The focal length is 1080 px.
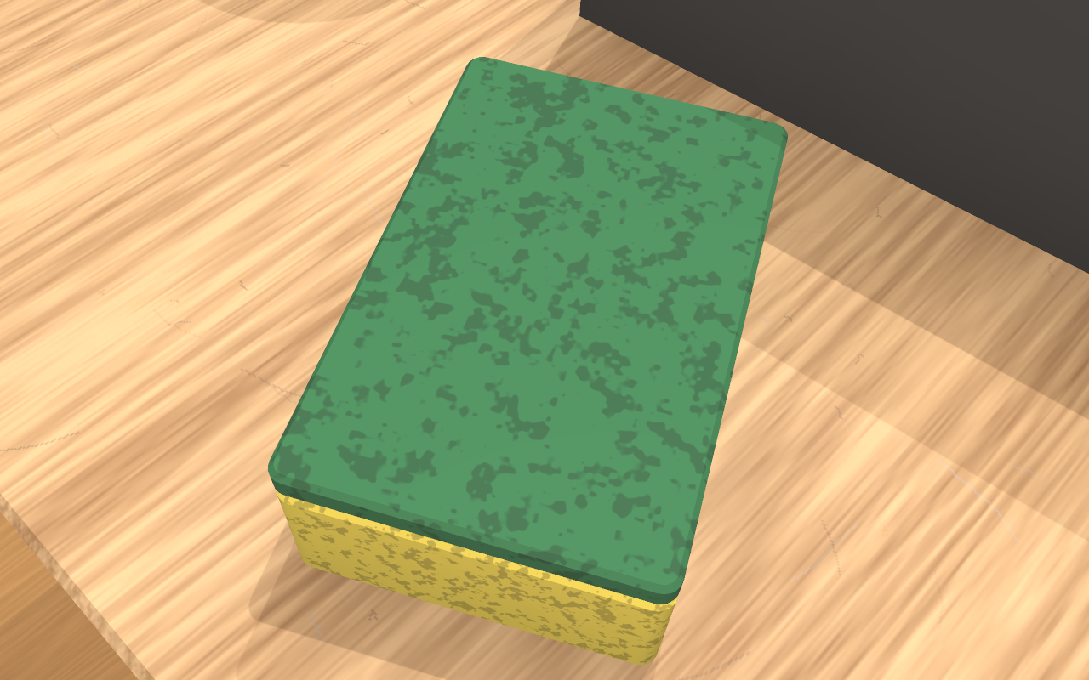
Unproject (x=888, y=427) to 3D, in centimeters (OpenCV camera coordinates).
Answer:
(6.7, 1.7, 21.2)

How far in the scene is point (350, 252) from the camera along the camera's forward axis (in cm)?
23.3

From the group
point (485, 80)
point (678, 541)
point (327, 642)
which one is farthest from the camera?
point (485, 80)

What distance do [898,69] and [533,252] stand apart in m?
0.097

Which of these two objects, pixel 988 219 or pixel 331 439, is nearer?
pixel 331 439

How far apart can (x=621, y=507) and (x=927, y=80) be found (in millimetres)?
124

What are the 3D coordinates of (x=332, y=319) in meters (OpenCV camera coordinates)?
(-0.044, -0.004, 0.223)

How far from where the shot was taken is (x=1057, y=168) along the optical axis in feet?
0.733

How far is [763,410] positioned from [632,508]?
2.39 inches

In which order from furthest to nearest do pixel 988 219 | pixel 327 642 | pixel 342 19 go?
1. pixel 342 19
2. pixel 988 219
3. pixel 327 642

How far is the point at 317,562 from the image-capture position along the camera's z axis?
0.187 m

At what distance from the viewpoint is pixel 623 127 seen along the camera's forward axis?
0.207 meters

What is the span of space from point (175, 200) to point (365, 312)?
8.2 centimetres

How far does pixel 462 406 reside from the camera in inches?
6.74

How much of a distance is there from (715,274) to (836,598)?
0.202ft

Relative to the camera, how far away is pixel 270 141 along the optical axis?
250 millimetres

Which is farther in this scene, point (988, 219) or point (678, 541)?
point (988, 219)

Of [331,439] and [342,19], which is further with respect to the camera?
[342,19]

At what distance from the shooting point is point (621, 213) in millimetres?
195

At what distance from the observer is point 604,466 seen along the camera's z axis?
16.6 cm

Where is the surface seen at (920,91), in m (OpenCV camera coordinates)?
(0.080, -0.053, 0.231)

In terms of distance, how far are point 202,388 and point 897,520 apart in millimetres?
135

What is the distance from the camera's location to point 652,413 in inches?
6.76
